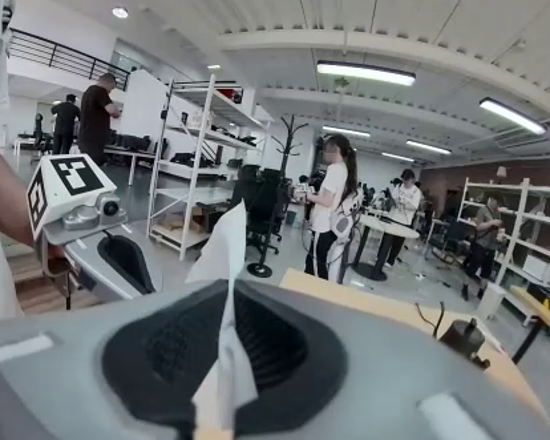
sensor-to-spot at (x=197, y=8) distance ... 1.37 m.
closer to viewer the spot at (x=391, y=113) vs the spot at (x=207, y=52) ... The spot at (x=207, y=52).
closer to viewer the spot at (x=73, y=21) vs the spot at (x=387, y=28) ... The spot at (x=387, y=28).
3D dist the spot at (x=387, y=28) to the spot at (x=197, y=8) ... 2.13 m.
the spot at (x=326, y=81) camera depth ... 3.03 m.
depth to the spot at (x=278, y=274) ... 2.43 m.
